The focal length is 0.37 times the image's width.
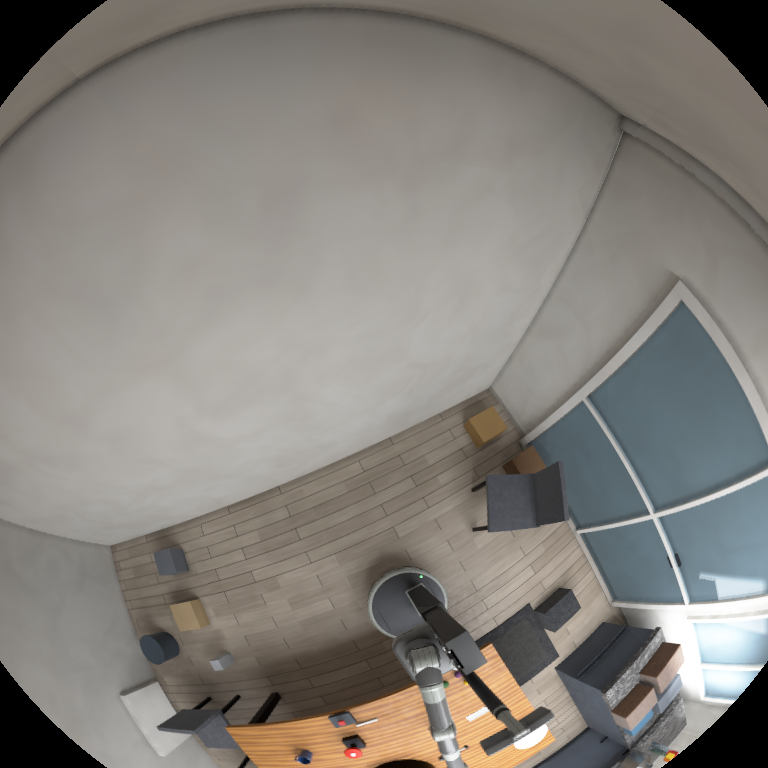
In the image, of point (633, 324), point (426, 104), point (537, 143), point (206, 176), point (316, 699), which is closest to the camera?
point (206, 176)

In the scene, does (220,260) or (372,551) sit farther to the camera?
(372,551)

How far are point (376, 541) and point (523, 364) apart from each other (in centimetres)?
194.9

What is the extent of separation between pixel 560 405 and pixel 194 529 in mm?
3400

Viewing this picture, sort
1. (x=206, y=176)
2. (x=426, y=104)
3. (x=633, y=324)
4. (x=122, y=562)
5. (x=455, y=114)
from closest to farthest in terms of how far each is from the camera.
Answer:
(x=206, y=176) → (x=426, y=104) → (x=455, y=114) → (x=633, y=324) → (x=122, y=562)

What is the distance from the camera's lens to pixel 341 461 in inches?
96.54

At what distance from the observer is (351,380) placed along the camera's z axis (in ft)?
4.807

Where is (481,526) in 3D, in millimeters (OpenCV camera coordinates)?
(772, 1129, 1978)

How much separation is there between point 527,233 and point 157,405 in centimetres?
179.2

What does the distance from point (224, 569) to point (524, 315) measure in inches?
126.19

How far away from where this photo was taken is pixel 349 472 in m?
2.405

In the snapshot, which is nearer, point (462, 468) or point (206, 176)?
point (206, 176)

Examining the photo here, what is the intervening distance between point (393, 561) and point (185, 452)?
175.8cm

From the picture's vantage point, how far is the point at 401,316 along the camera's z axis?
122.6 cm

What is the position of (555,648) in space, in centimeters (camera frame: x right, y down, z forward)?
(160.6, 247.7, 148.6)

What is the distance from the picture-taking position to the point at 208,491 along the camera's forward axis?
1734mm

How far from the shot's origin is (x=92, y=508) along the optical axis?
3.607 ft

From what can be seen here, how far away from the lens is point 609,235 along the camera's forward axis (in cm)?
110.1

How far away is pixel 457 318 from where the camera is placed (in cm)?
145.9

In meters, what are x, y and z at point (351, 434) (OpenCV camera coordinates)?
(-0.241, 0.374, 2.085)

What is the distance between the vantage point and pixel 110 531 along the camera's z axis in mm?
1470

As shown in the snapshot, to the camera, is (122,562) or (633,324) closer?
(633,324)

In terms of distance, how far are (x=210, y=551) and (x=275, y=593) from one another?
2.312ft
